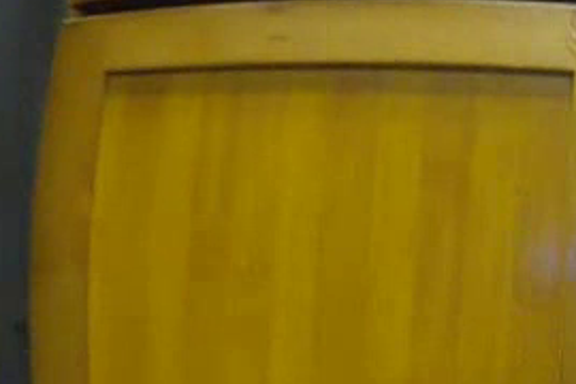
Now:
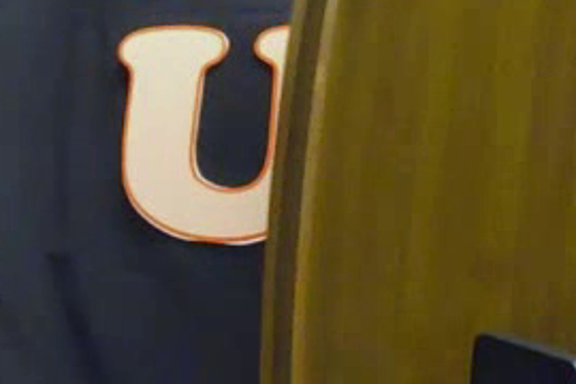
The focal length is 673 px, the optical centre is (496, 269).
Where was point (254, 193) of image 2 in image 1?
hidden
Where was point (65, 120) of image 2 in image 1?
[19, 189]
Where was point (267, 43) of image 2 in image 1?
hidden
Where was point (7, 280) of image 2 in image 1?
out of view
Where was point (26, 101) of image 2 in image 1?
out of view
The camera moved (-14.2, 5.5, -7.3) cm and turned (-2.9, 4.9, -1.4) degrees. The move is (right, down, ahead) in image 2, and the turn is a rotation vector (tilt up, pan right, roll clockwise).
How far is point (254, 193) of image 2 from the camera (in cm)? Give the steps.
Match in image 1: hidden, so can't triangulate
Depth ≈ 82.6 cm
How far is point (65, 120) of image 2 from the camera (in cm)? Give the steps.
Match in image 1: (19, 189)
Lens distortion: too large to triangulate
Depth ≈ 81.8 cm
